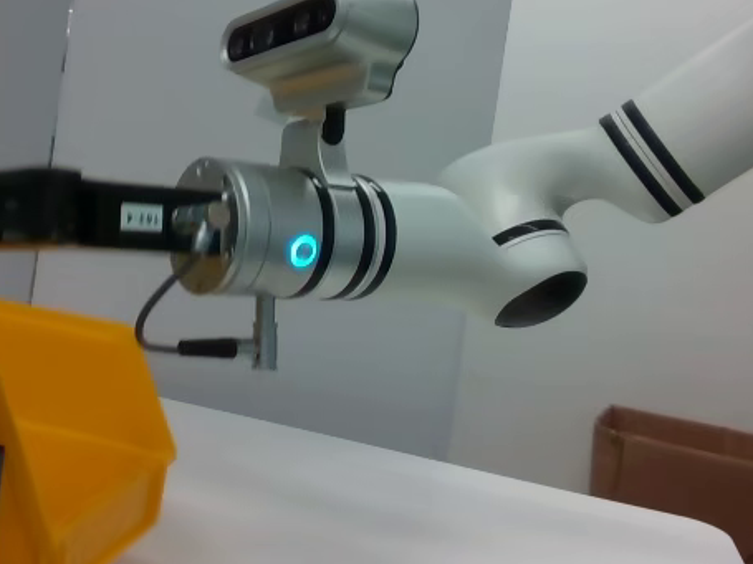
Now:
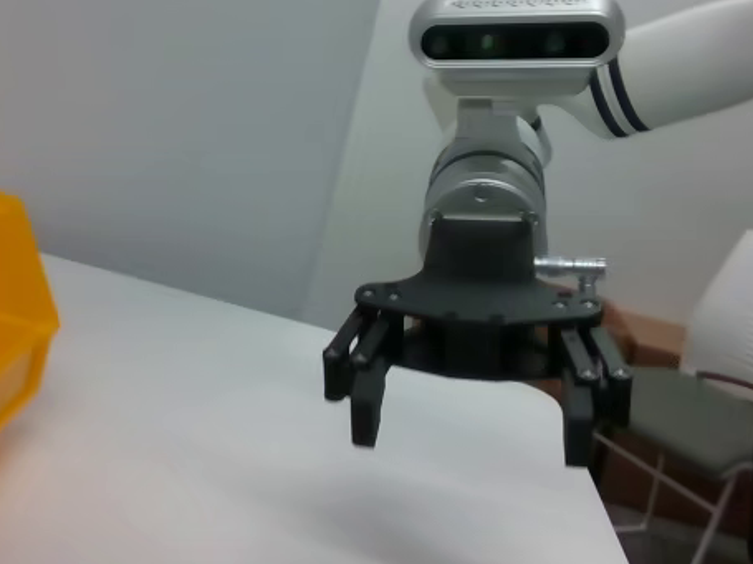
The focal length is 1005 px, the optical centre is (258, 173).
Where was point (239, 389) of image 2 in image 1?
[371, 526]
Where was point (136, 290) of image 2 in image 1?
[267, 432]
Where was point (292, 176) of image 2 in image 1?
[421, 310]
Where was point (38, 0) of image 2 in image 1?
[163, 156]
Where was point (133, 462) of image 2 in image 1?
out of view
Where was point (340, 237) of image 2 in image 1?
[501, 391]
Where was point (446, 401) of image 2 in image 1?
[600, 537]
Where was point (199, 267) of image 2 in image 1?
[334, 409]
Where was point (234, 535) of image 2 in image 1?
out of view
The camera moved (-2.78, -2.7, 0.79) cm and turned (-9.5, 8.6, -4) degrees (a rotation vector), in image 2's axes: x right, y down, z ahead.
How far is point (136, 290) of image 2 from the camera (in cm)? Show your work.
Same point in image 1: (267, 432)
Lens distortion: small
Corrected for the turn = (267, 432) rotated by (9.5, -8.6, 4) degrees = (105, 257)
Parallax in y = 257 - 290 = -33 px
Pixels from centre = 257 - 173 = 84 px
Depth = (focal length * move down - pixels from centre * move ahead) / parallax = (1005 * (-2.7) - 84 * 0.79) / (-33) = (-2713.5 - 66.36) / (-33) = -2779.86 / (-33) = 84.2 cm
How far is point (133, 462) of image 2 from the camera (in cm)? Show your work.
Same point in image 1: out of view, so can't triangulate
Depth by eye: about 53.4 cm
